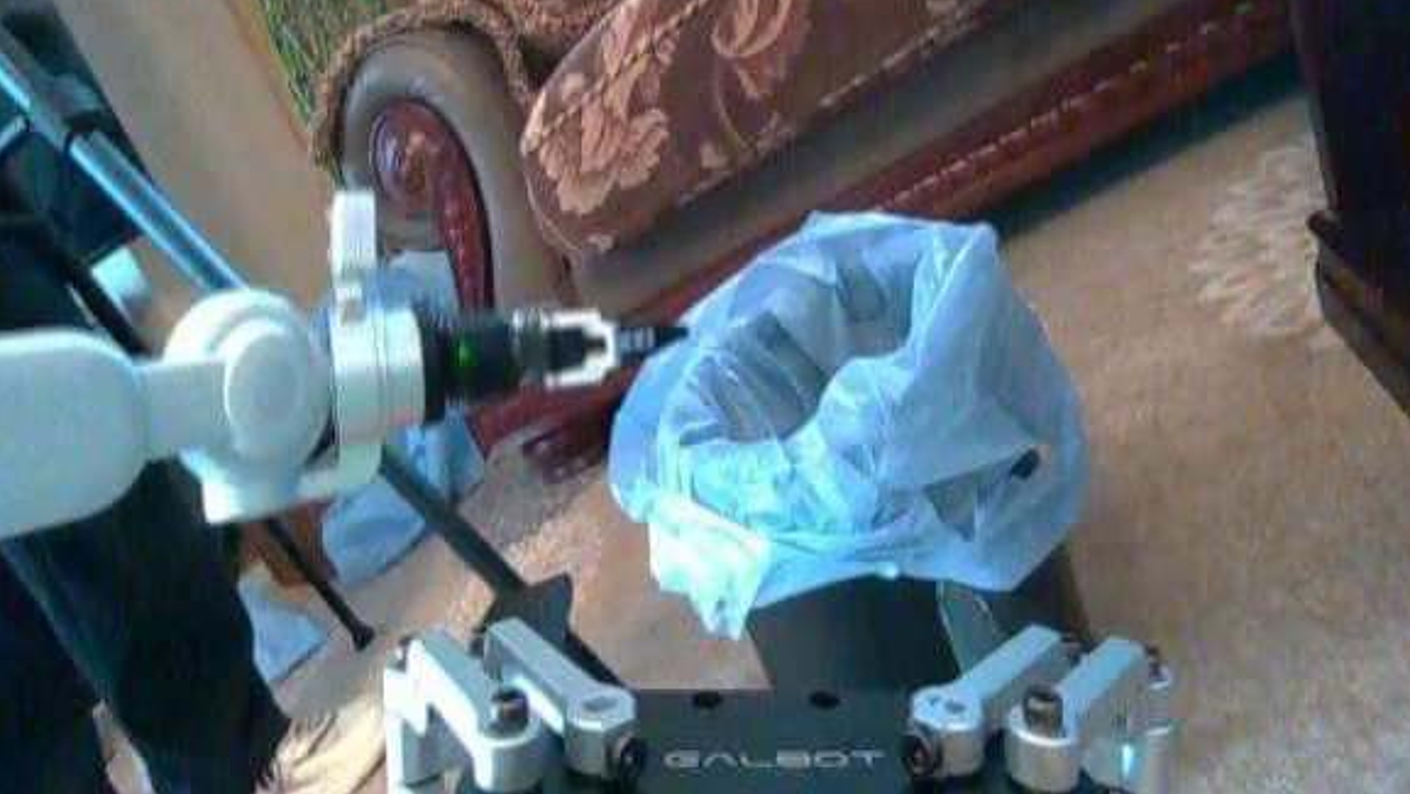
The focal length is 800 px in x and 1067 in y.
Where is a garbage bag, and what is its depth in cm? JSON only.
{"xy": [863, 406], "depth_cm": 42.1}
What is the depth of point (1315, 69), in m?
0.629
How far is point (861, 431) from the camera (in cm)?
41.5
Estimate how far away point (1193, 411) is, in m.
0.711
